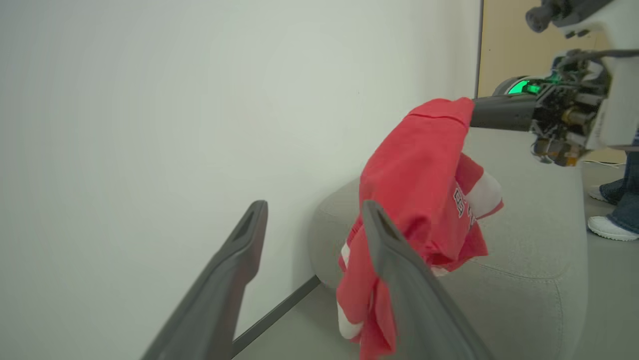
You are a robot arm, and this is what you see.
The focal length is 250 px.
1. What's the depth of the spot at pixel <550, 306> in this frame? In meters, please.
about 0.340 m
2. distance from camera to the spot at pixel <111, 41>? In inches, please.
about 14.7 in
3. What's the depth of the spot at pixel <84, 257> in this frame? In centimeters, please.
about 39.2 cm
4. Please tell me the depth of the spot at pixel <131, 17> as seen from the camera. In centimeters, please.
about 38.3 cm
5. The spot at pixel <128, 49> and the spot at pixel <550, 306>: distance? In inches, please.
about 30.3 in
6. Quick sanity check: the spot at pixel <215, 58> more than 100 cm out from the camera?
no
